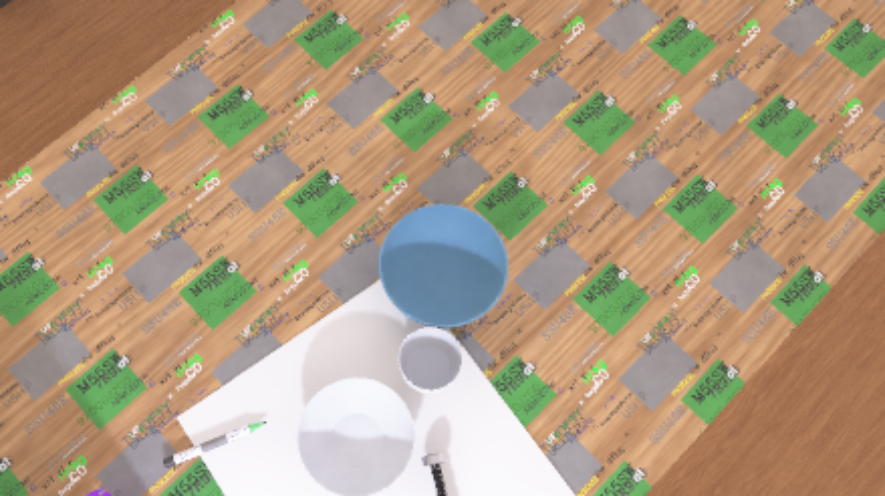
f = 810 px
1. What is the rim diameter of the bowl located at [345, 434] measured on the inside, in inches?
6
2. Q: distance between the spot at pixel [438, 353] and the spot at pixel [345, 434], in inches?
6
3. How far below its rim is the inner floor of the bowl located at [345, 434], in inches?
2
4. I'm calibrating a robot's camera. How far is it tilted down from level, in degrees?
70
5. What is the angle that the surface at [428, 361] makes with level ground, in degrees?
0
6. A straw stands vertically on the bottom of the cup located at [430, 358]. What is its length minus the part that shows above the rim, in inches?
2
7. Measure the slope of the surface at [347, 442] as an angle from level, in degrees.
0
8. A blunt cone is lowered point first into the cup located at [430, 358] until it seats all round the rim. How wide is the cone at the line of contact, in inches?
3
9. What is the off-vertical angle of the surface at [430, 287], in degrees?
89
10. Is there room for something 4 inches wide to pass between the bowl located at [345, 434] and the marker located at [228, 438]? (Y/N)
N.
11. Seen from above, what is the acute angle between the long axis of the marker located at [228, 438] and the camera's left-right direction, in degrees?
24
